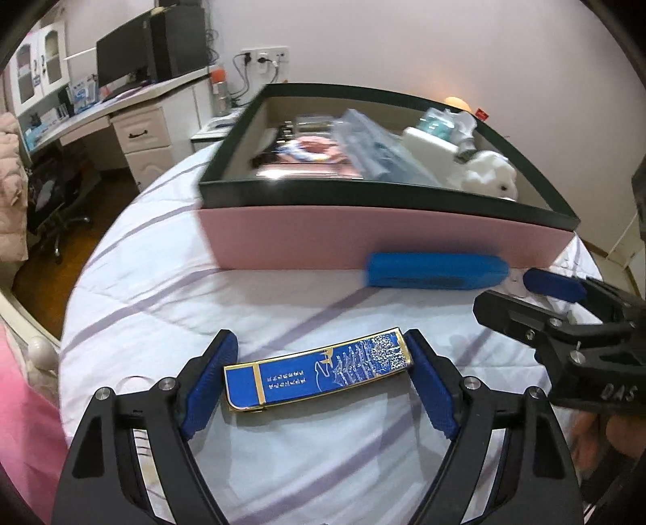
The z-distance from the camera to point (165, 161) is 842 mm.
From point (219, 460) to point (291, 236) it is 113 mm.
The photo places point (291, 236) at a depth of 123 mm.
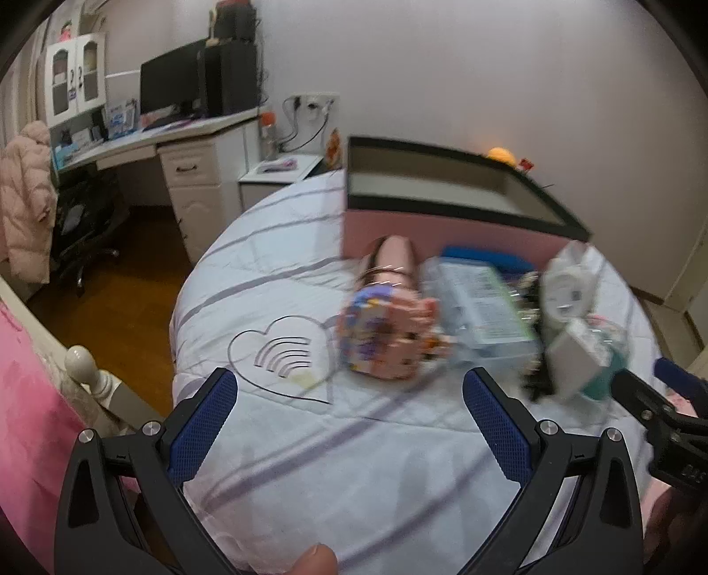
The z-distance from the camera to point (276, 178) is 1072 mm.
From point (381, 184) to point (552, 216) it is 250 mm.
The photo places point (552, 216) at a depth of 285 mm.
